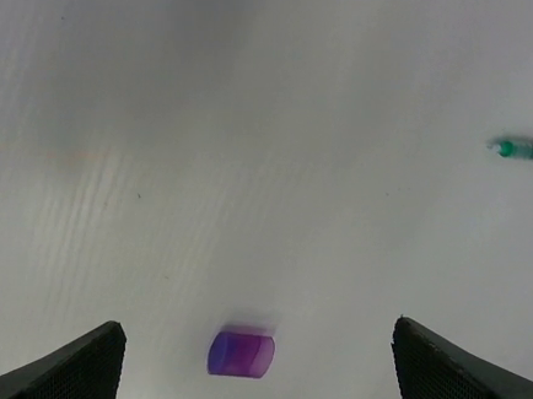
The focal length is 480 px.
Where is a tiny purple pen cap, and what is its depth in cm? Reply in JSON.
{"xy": [241, 352], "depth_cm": 25.8}
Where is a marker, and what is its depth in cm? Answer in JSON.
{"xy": [507, 149], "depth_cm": 25.8}
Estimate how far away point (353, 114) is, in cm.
21.6
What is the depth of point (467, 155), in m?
0.257
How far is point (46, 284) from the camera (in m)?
0.205
